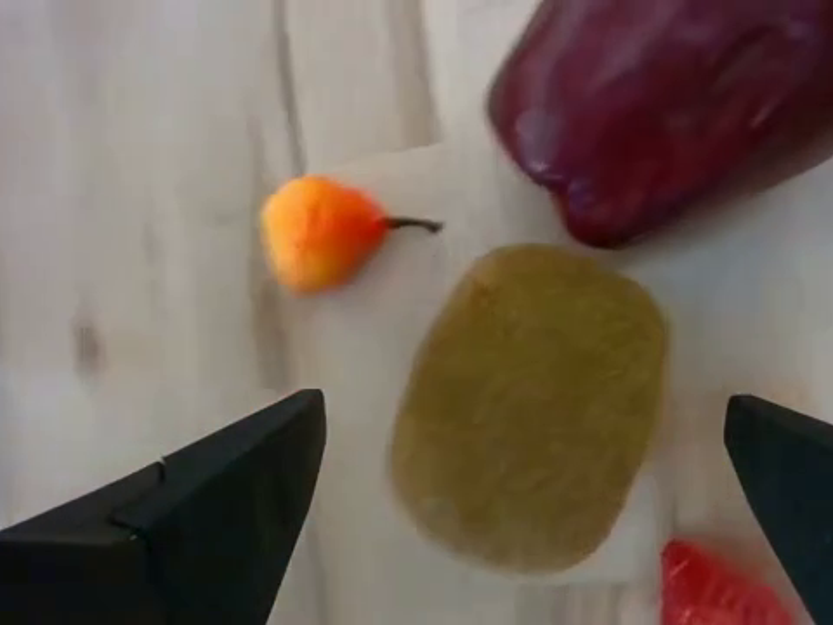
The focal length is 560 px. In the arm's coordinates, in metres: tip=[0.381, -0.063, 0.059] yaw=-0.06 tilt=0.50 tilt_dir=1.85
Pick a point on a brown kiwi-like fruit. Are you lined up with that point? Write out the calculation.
Brown kiwi-like fruit: at (528, 403)
Going straight down, the gripper lands at: (530, 415)
Error right in the picture ≈ 0.000 m
Error up in the picture ≈ 0.002 m
Picture right, in the arm's axes = (cos(yaw), sin(yaw)) = (cos(-0.06), sin(-0.06)) = (0.998, -0.060)
Picture up, in the arm's axes = (-sin(yaw), cos(yaw)) = (0.060, 0.998)
Move = error right × picture right + error up × picture up = 0.000 × (0.998, -0.060) + 0.002 × (0.060, 0.998) = (0.000, 0.002) m
Goal = tip + move = (0.381, -0.063) + (0.000, 0.002) = (0.381, -0.061) m
Distance to move = √(0.000² + 0.002²) = 0.002 m
Lined up (within 0.02 m)? 0.002 < 0.02, so yes
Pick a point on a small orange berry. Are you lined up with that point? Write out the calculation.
Small orange berry: at (320, 230)
Going straight down, the gripper lands at: (530, 415)
Error right in the picture ≈ -0.055 m
Error up in the picture ≈ 0.046 m
Picture right, in the arm's axes = (cos(yaw), sin(yaw)) = (cos(-0.06), sin(-0.06)) = (0.998, -0.060)
Picture up, in the arm's axes = (-sin(yaw), cos(yaw)) = (0.060, 0.998)
Move = error right × picture right + error up × picture up = -0.055 × (0.998, -0.060) + 0.046 × (0.060, 0.998) = (-0.052, 0.049) m
Goal = tip + move = (0.381, -0.063) + (-0.052, 0.049) = (0.329, -0.014) m
Distance to move = √((-0.052)² + 0.049²) = 0.071 m
Lined up (within 0.02 m)? 0.071 ≥ 0.02, so no
